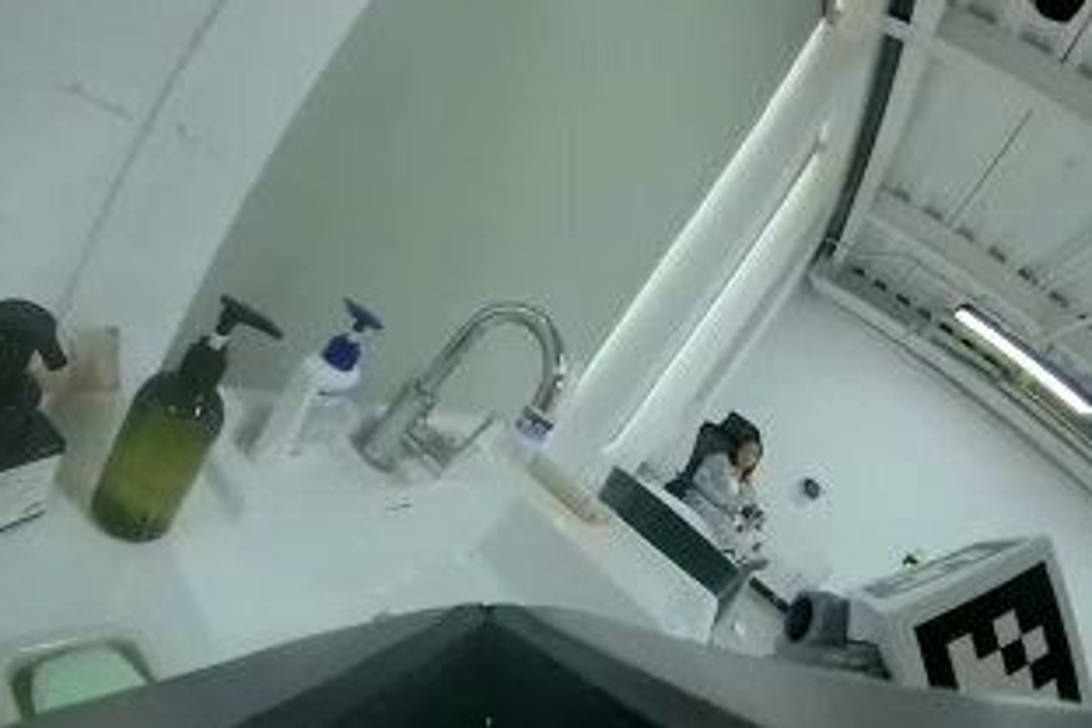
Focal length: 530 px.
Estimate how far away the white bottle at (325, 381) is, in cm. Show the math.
True size ≈ 15.5 cm
Endpoints: (279, 459), (367, 312)
Apparent size = √((367 − 279)² + (459 − 312)²) = 171 px
Depth = focal length × true size ÷ apparent size = 530 × 15.5 ÷ 171 = 48.0 cm
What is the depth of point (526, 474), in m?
0.935
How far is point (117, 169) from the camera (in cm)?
28.8
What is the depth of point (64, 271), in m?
0.293
